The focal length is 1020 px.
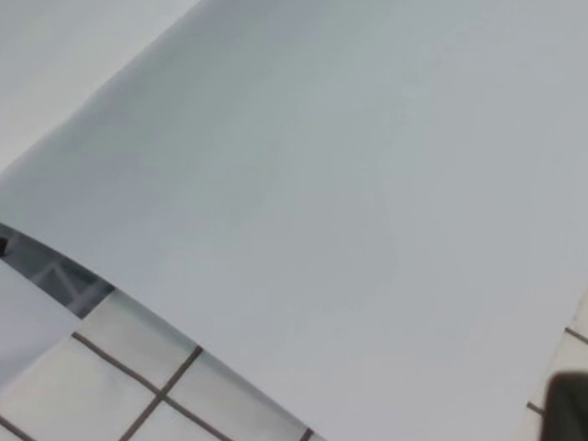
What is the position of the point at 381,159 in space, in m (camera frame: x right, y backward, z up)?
(0.037, -0.437, 0.026)

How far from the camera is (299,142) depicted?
434 millimetres

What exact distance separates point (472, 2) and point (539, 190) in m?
0.120

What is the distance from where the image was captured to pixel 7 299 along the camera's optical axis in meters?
0.363

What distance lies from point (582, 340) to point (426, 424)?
0.263 ft

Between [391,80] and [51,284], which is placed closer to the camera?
[51,284]

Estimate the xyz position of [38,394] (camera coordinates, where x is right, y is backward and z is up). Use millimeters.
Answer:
(-87, -346, -59)

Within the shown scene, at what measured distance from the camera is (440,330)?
0.391 m

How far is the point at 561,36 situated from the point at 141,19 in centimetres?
20.6

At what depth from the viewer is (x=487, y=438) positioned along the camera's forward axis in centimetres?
36.9

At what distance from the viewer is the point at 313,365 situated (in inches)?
14.54

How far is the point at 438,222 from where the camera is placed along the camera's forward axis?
422mm

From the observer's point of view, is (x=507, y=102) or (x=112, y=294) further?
(x=507, y=102)

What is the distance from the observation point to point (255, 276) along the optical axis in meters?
0.386

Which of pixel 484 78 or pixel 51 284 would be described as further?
pixel 484 78

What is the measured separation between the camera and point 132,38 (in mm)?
457

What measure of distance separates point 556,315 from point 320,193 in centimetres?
10.2

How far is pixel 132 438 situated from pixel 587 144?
24.7 cm

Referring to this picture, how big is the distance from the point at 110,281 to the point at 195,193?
5.7cm

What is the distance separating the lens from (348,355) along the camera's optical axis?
375 millimetres

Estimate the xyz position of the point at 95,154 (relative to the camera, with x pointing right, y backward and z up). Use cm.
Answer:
(-8.0, -41.0, 2.7)
